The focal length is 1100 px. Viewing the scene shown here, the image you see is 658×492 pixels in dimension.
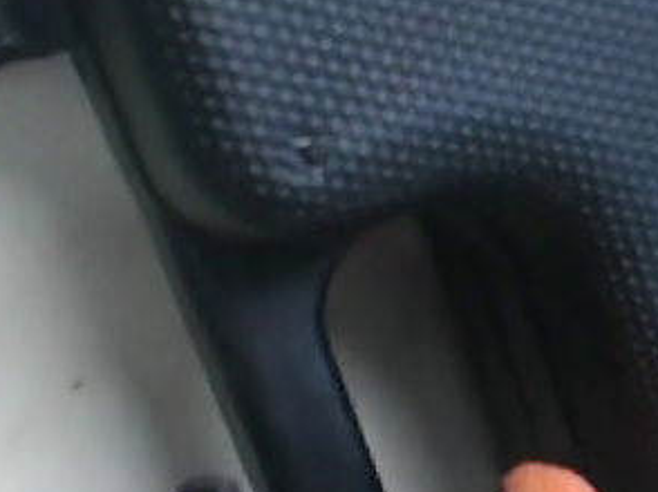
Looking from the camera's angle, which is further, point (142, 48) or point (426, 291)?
point (426, 291)

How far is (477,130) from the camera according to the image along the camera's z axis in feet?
0.368

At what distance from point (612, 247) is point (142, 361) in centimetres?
6.1

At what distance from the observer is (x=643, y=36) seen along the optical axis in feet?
0.386

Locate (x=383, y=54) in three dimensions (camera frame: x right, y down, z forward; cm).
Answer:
(0.5, -1.9, 10.8)

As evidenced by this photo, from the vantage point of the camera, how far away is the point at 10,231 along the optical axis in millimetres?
137

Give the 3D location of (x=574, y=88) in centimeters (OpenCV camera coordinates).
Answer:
(2.6, -1.7, 11.5)

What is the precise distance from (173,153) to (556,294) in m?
0.048

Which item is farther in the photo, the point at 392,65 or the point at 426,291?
the point at 426,291

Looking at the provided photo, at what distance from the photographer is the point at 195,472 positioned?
0.144 metres

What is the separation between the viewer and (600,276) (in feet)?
0.396

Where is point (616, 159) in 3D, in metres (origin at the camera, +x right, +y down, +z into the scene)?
(0.031, -0.009, 0.117)

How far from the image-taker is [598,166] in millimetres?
117

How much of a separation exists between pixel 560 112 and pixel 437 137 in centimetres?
1.4

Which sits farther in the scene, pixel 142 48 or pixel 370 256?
pixel 370 256

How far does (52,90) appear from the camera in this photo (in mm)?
138

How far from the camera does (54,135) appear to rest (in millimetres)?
138

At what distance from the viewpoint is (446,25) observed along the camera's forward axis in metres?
0.110
